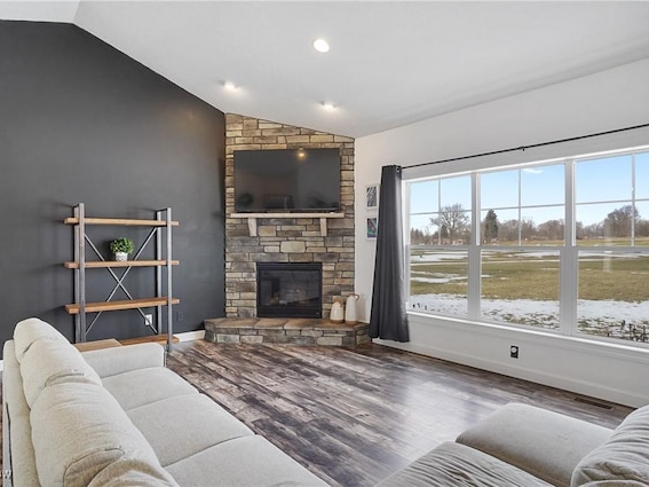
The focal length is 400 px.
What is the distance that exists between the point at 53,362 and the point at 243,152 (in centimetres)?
407

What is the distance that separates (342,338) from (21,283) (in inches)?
135

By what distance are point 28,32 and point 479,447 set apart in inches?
205

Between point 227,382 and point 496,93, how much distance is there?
355cm

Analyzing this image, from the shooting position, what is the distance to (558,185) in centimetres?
366

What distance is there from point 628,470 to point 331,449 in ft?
5.89

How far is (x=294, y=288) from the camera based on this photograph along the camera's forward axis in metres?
5.40

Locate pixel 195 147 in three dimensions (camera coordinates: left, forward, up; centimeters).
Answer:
(166, 516, 123)

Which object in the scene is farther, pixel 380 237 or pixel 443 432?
pixel 380 237

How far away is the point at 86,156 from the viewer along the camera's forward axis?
434 centimetres

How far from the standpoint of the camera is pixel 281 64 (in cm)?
389

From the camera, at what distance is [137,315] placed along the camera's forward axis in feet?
15.5

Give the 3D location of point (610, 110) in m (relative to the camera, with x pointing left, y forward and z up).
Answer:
(-2.20, 3.18, 1.02)

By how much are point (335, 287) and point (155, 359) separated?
117 inches

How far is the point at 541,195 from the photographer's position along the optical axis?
3.76 meters

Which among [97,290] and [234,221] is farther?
[234,221]

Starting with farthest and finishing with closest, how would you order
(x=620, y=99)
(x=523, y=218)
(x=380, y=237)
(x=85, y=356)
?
(x=380, y=237) → (x=523, y=218) → (x=620, y=99) → (x=85, y=356)

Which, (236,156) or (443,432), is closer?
(443,432)

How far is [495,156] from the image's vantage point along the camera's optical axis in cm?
388

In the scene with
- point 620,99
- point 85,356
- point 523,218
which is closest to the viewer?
point 85,356

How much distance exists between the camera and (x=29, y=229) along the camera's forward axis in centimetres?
398

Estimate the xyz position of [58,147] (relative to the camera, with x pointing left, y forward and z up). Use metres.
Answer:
(2.78, 4.16, 1.00)

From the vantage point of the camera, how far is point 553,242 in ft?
12.1
